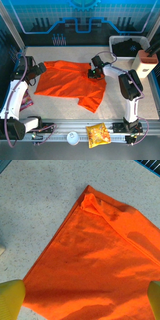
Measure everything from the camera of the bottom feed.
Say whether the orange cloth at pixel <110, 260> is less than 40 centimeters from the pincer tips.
Yep.
